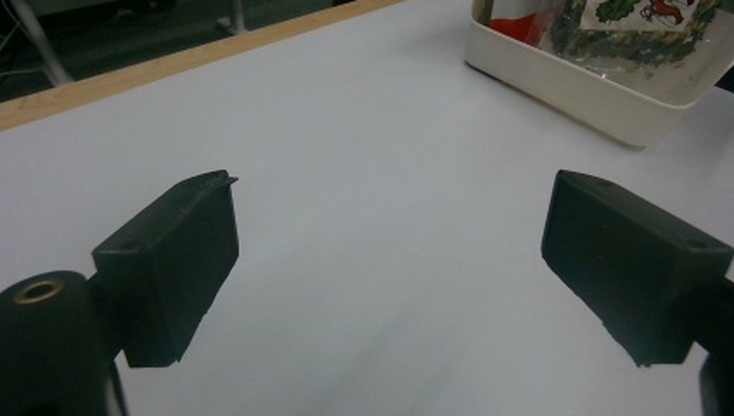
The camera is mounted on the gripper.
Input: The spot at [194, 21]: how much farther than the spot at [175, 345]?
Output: 70.3 in
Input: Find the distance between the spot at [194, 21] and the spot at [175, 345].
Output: 86.0 in
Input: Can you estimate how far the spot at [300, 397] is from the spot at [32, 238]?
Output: 7.6 in
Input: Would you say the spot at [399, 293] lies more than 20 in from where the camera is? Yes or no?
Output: no
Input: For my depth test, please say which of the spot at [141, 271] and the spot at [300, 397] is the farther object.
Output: the spot at [300, 397]
